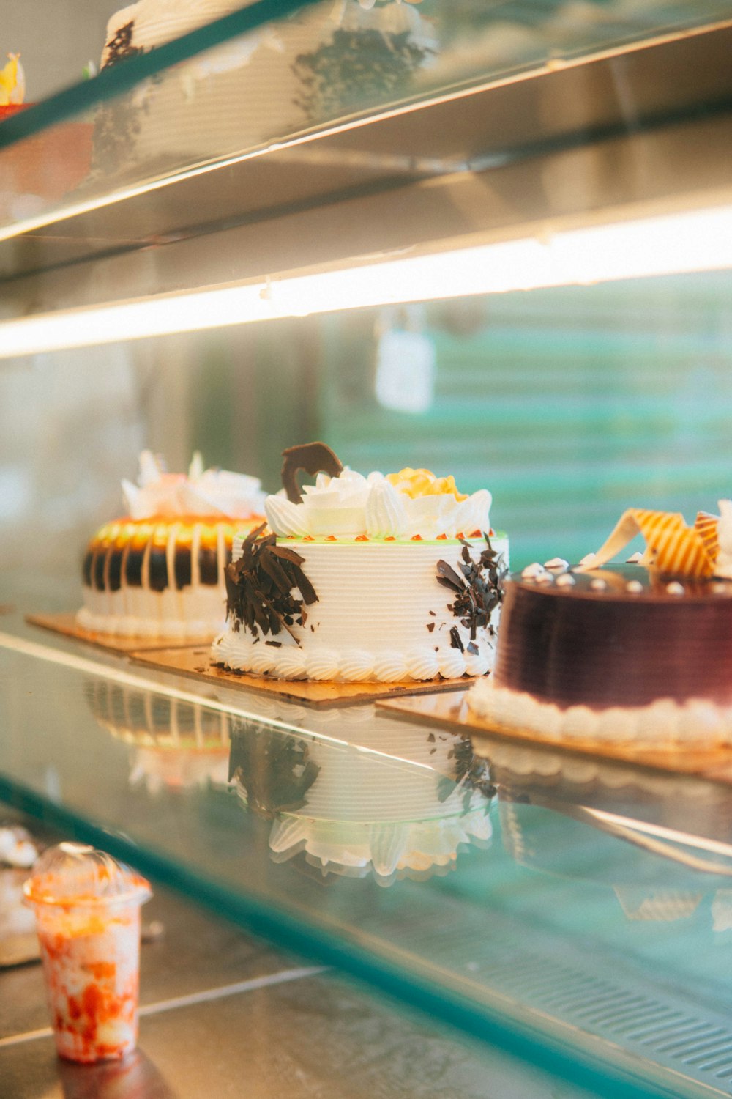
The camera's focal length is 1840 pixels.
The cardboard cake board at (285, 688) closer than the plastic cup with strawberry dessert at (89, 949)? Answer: Yes
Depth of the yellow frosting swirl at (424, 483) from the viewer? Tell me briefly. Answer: About 1.22 metres.
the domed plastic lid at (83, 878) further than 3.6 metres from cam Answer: No
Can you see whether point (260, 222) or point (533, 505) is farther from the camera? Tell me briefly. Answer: Point (533, 505), by depth.
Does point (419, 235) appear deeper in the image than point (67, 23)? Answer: No
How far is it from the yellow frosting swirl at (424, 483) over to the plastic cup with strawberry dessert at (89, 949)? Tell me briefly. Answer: It comes to 0.47 metres.
